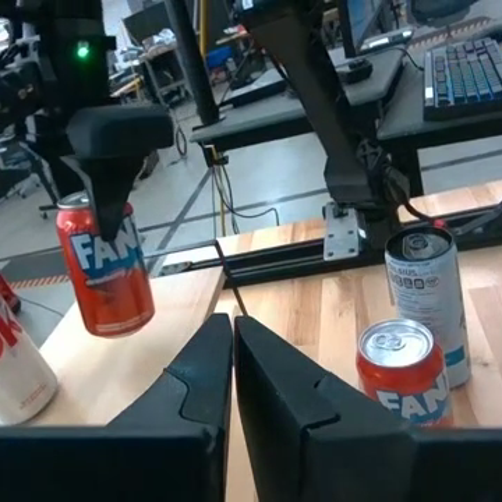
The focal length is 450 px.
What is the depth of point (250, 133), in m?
1.035
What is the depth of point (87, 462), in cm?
3.5
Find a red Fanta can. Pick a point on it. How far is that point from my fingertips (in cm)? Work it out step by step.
Where the fingertips would meet: at (232, 334), depth ~ 11.0 cm
Red Fanta can: at (106, 272), depth ~ 37.3 cm
Forward = object depth - fingertip depth = 37.3 - 11.0 = 26.3 cm
Right of the fingertips ~ -8.0 cm
Down from the fingertips ~ -0.5 cm
Total distance = sqrt(forward**2 + right**2 + down**2) = sqrt(26.3**2 + (-8.0)**2 + (-0.5)**2) = 27.5 cm
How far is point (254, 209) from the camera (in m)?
2.967
